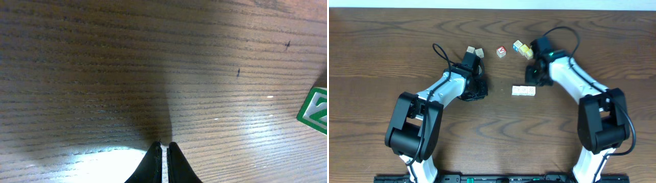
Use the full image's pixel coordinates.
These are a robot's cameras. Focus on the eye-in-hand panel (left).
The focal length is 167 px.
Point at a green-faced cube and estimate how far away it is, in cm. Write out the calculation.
Position in the image: (314, 109)
Edge pixels: (311, 88), (311, 127)
Apparent size = 127 − 88 = 39 px
Actual size ≈ 3.0 cm
Depth = focal length × actual size ÷ apparent size = 167 × 3.0 ÷ 39 = 12.8 cm
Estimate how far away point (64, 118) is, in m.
0.074
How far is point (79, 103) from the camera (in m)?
0.074
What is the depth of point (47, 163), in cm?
8.0
